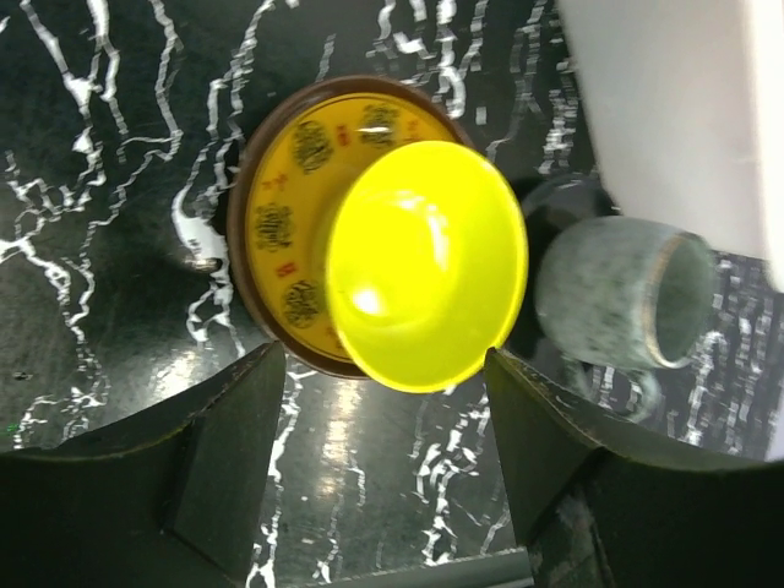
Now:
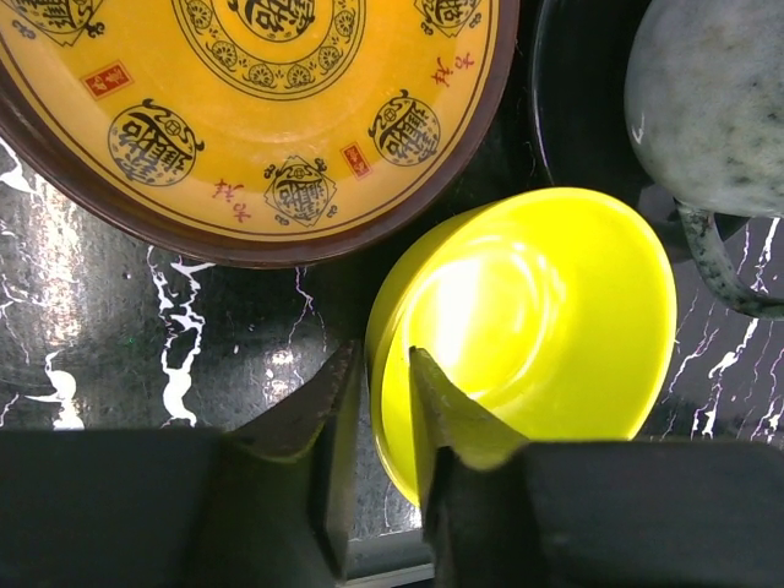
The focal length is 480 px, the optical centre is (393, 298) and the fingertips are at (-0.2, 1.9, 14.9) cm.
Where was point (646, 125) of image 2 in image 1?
[546, 312]
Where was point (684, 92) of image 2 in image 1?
[566, 301]
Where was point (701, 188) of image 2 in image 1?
[574, 348]
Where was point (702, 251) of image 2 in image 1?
[575, 382]
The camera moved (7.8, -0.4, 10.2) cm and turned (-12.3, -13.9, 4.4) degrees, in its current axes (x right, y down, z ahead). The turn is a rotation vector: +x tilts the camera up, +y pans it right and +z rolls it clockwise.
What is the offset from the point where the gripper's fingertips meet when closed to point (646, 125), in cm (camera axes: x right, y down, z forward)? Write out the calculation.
Same point in image 1: (546, 312)
Lens distortion: small
With the camera's turn undone = (546, 312) rotated by (12.3, 13.9, -4.4) degrees = (690, 184)
Parallax in y = 184 − 125 = 59 px
Pixels from centre = 184 − 298 = -114 px
Depth = (focal length × move down − pixels from centre × move ahead) / parallax = (480 × (-0.4) − (-114) × 10.2) / 59 = (-192 − (-1162.8)) / 59 = 970.8 / 59 = 16.5 cm
Right of the camera = (x − centre x) × depth / focal length = (646 − 393) × 16.5 / 480 = 8.7 cm
Down from the camera = (y − centre y) × depth / focal length = (125 − 298) × 16.5 / 480 = -5.9 cm
From the fingertips = (right, down, depth) − fingertips = (8.7, -5.9, 16.5) − (-0.2, 1.9, 14.9) = (8.9, -7.8, 1.6) cm
Between the fingers? no
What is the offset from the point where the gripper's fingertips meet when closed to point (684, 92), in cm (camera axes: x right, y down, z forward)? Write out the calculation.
Same point in image 1: (566, 301)
Lens distortion: small
With the camera's turn undone = (566, 301) rotated by (12.3, 13.9, -4.4) degrees = (716, 169)
Parallax in y = 169 − 92 = 77 px
Pixels from centre = 169 − 298 = -129 px
Depth = (focal length × move down − pixels from centre × move ahead) / parallax = (480 × (-0.4) − (-129) × 10.2) / 77 = (-192 − (-1315.8)) / 77 = 1123.8 / 77 = 14.6 cm
Right of the camera = (x − centre x) × depth / focal length = (684 − 393) × 14.6 / 480 = 8.9 cm
Down from the camera = (y − centre y) × depth / focal length = (92 − 298) × 14.6 / 480 = -6.3 cm
From the fingertips = (right, down, depth) − fingertips = (8.9, -6.3, 14.6) − (-0.2, 1.9, 14.9) = (9.1, -8.2, -0.3) cm
Between the fingers? no
